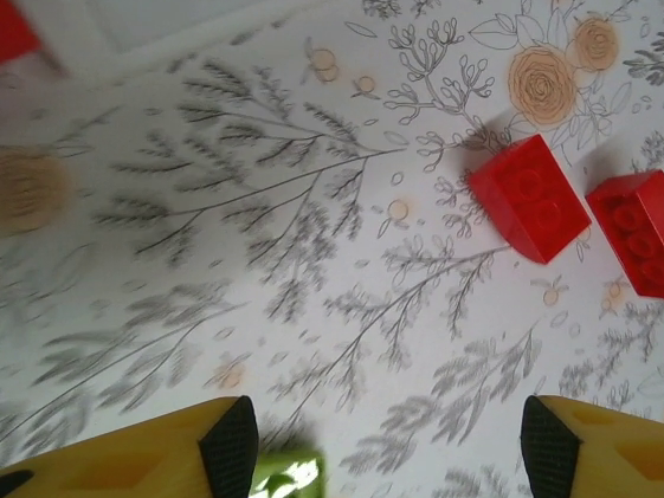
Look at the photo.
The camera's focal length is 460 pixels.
Question: Relative to where the hand is now, is the square lime lego at (x=288, y=493) left or right?
Answer: left

Question: how much distance between gripper fingers and the red lego at (x=522, y=188)
Measure in centimeters.
Answer: approx. 13 cm

Question: Give me the range from the camera to the square lime lego at (x=288, y=493). Measure in centimeters.
Answer: approx. 18 cm

Question: camera view, up or down, to get the fingers pointed at the square lime lego at (x=288, y=493)
Answer: down

